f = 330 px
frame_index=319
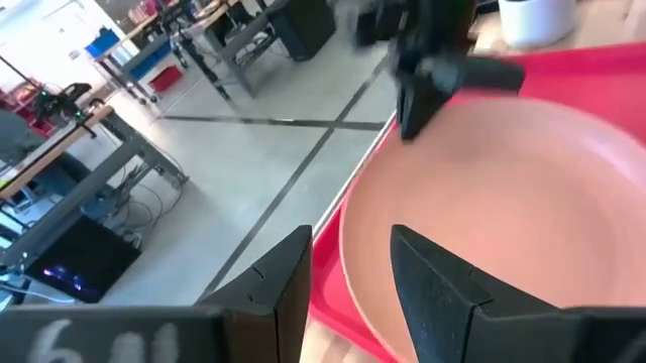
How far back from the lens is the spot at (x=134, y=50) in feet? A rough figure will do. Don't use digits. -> Sixteen feet
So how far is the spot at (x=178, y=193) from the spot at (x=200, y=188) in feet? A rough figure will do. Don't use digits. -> One foot
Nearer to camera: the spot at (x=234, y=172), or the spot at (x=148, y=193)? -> The spot at (x=234, y=172)
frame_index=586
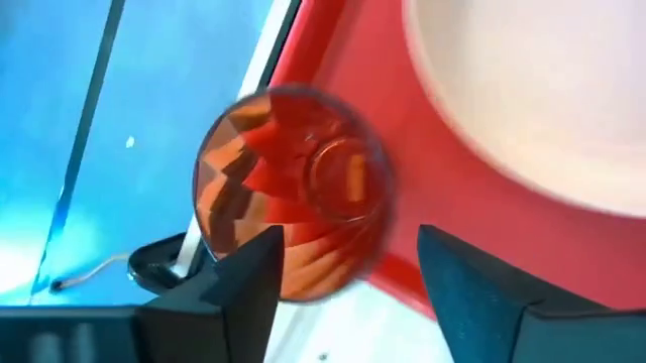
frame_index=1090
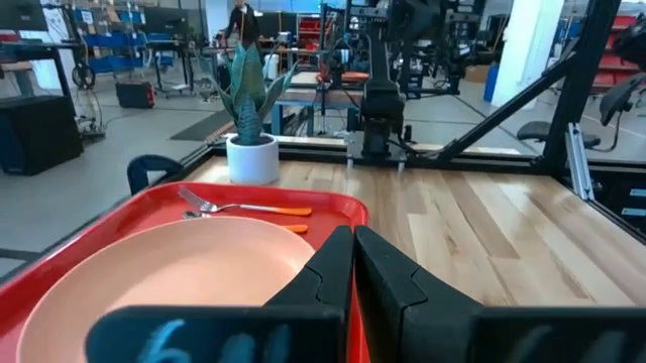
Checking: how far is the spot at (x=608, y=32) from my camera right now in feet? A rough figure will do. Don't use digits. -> Two feet
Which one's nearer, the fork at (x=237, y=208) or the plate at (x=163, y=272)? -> The plate
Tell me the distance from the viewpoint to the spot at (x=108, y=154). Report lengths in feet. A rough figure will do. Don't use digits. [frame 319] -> Nine feet
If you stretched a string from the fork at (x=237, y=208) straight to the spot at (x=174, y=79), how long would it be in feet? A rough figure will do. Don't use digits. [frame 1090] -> Twenty feet
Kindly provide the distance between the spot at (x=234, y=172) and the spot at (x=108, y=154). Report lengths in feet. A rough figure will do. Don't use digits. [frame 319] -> Four feet
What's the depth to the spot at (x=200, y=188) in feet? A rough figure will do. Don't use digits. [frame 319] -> Nine feet
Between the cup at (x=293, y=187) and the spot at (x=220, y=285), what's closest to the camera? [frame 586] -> The spot at (x=220, y=285)
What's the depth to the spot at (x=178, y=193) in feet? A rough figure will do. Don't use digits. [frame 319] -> Ten feet
